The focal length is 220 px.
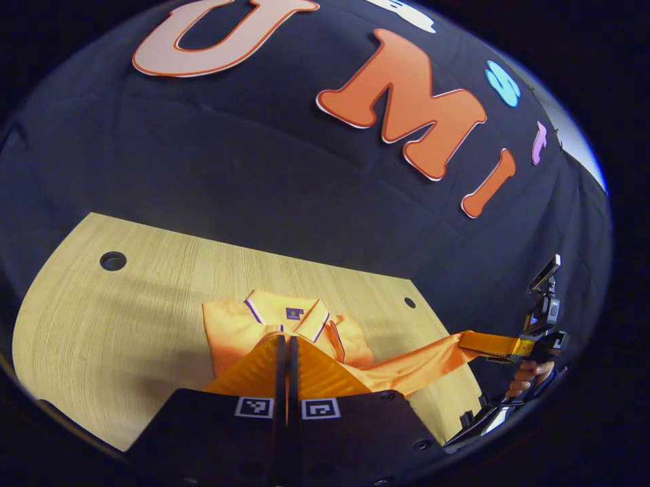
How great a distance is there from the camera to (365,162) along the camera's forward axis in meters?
0.425

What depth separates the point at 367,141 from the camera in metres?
0.387

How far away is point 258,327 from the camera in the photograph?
345mm

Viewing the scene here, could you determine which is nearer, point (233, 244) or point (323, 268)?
point (233, 244)

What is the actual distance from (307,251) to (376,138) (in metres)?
0.367

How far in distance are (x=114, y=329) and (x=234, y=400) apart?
31.8cm

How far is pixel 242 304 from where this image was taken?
1.220ft

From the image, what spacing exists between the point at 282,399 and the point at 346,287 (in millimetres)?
552

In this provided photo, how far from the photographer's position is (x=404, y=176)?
46.7 centimetres

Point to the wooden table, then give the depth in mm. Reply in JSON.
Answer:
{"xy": [139, 318], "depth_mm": 230}

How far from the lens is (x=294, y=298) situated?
0.454 meters

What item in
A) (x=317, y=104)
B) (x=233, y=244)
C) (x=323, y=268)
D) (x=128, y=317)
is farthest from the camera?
(x=323, y=268)

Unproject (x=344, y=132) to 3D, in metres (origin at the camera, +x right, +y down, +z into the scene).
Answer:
(0.047, -0.237, 0.361)

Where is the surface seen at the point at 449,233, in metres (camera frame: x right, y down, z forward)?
(0.441, -0.040, 0.675)

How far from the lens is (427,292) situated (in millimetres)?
906

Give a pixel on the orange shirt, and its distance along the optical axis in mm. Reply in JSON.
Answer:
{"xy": [288, 325], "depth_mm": 390}

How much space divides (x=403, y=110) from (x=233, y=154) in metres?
0.348

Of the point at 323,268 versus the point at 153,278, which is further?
the point at 323,268

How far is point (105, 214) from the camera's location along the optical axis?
316mm
